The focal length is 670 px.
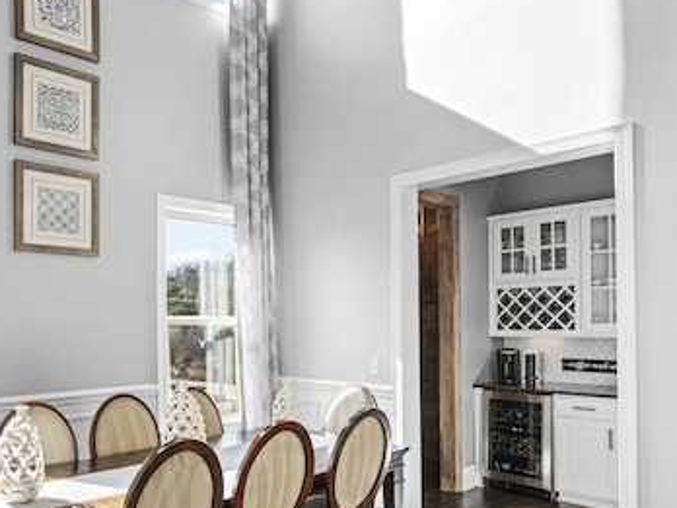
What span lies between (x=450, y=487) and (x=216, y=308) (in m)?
2.28

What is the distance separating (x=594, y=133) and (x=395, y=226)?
1.34 metres

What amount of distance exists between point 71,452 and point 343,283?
236cm

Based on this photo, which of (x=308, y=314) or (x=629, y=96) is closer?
(x=629, y=96)

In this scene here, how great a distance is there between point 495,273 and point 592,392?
3.89 feet

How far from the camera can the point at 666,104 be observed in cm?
357

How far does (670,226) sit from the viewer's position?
3.51 metres

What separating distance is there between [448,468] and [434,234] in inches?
73.5

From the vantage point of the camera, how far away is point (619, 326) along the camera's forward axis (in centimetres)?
359

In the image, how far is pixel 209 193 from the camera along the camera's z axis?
16.4 feet

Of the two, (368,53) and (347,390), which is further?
(368,53)

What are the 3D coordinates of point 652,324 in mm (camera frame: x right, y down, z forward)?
(1527, 353, 3520)

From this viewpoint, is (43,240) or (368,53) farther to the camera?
(368,53)

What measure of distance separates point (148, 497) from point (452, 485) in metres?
3.67

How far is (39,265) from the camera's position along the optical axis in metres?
3.92

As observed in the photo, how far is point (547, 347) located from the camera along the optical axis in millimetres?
5502

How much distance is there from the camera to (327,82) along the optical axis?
16.7ft

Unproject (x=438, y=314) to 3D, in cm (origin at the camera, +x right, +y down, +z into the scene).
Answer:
(79, 49, 556)

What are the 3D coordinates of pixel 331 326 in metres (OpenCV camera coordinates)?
(-0.06, 0.53, 4.95)

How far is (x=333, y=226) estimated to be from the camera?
16.3 ft

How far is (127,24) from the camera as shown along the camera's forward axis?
179 inches
